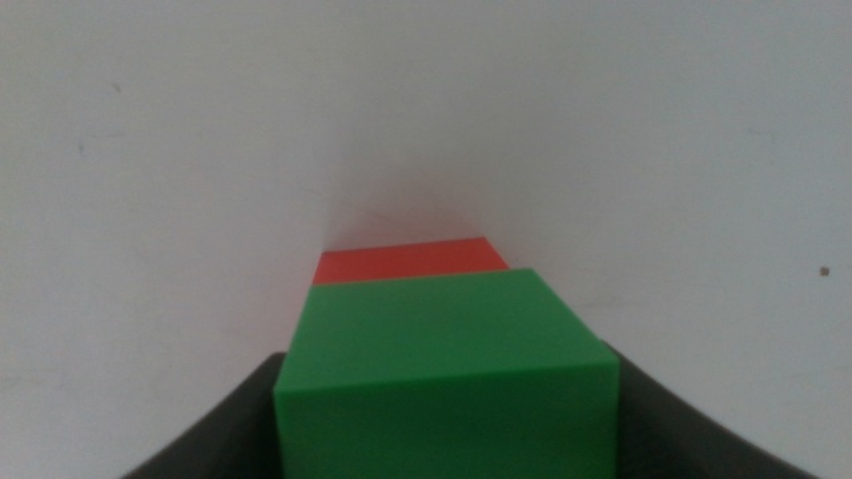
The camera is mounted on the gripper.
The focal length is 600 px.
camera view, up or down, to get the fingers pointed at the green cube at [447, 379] up
